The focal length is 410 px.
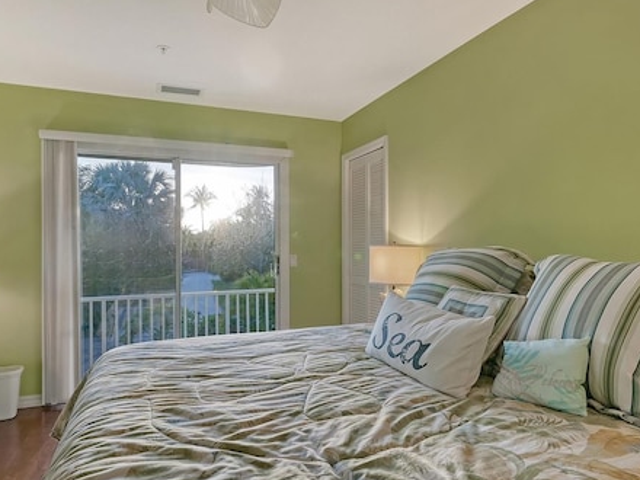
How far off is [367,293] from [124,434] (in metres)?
2.85

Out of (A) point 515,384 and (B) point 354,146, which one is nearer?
(A) point 515,384

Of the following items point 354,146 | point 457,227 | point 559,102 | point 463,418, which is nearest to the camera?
point 463,418

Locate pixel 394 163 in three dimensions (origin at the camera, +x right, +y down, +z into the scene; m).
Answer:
(0.58, -0.59, 3.27)

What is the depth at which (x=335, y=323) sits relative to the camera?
410 centimetres

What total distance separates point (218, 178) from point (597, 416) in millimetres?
3284

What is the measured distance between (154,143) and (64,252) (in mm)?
1125

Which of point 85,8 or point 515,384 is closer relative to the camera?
point 515,384

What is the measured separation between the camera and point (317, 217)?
4056 mm

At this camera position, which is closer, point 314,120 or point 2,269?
point 2,269

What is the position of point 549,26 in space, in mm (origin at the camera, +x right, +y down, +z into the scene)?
(1104, -1030, 2061)

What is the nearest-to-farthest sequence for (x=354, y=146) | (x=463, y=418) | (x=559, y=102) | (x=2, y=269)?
(x=463, y=418), (x=559, y=102), (x=2, y=269), (x=354, y=146)

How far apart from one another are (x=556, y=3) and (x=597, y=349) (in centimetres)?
169

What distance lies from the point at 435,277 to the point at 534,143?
875 millimetres

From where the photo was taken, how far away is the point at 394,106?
3.29m

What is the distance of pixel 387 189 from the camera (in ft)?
11.0

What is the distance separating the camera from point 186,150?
358 cm

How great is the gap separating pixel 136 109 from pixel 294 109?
136 cm

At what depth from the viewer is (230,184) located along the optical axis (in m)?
3.81

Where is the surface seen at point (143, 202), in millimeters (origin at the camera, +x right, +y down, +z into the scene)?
(-1515, -315, 3494)

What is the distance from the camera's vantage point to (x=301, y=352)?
1.77 meters

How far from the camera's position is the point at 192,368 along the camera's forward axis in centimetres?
155

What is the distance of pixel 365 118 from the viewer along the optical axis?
373cm
